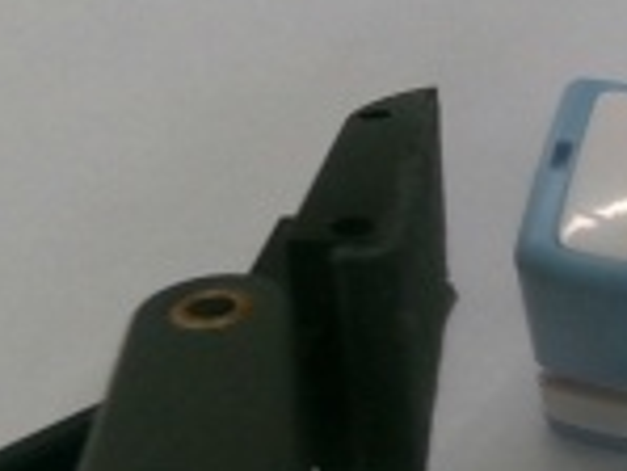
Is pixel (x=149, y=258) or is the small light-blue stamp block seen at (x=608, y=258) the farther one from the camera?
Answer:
pixel (x=149, y=258)
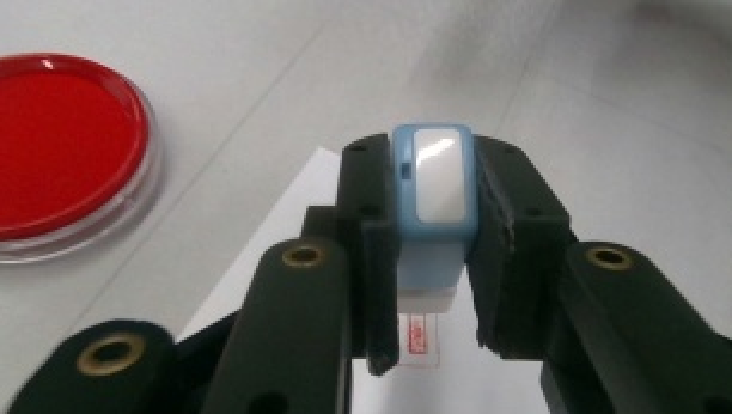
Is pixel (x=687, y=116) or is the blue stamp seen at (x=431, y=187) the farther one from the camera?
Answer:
pixel (x=687, y=116)
